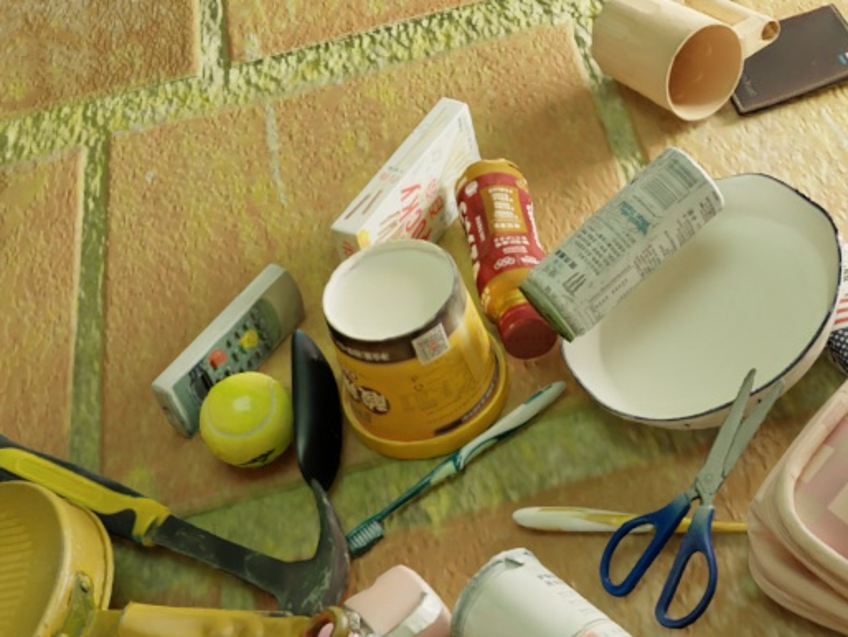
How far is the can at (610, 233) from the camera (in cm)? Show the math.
Endpoints: (543, 316), (704, 169)
Physical size ≈ 15.0 cm
Size in pixels = √((704 - 543)² + (316 - 169)²) = 218 px
Focal length ≈ 1510 px
Distance from the camera = focal length · physical size / size in pixels = 1510 · 15.0 / 218 = 103.9 cm
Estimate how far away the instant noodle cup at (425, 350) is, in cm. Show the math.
Endpoints: (414, 240), (414, 459)
Physical size ≈ 15.1 cm
Size in pixels = 459 - 240 = 219 px
Distance from the camera = focal length · physical size / size in pixels = 1510 · 15.1 / 219 = 104.1 cm
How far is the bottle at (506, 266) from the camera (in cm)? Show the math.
Endpoints: (486, 159), (530, 360)
Physical size ≈ 15.3 cm
Size in pixels = √((530 - 486)² + (360 - 159)²) = 206 px
Distance from the camera = focal length · physical size / size in pixels = 1510 · 15.3 / 206 = 112.2 cm
